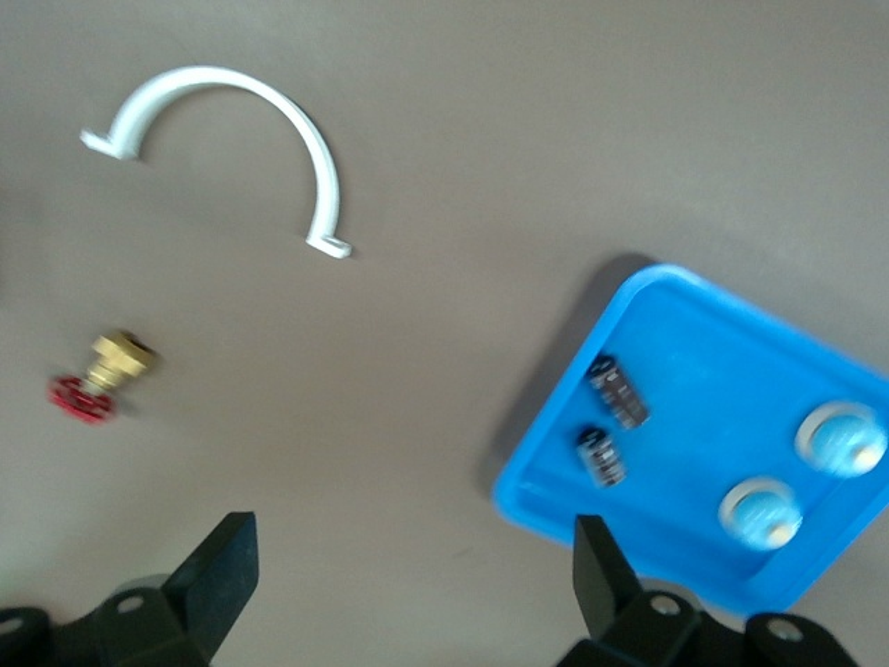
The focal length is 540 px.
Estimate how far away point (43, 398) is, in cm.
47.6
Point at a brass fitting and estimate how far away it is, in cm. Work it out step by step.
Position in the image: (125, 357)
Edges: (95, 342), (130, 377)
Apparent span = √((130 - 95)² + (377 - 342)²) = 49 px
Physical span ≈ 3.9 cm
Distance = focal length × physical span / apparent span = 540 × 3.9 / 49 = 43.0 cm
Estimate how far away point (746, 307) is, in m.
0.42
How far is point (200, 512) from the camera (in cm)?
51.9
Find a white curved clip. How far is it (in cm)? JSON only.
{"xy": [168, 86], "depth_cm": 37.0}
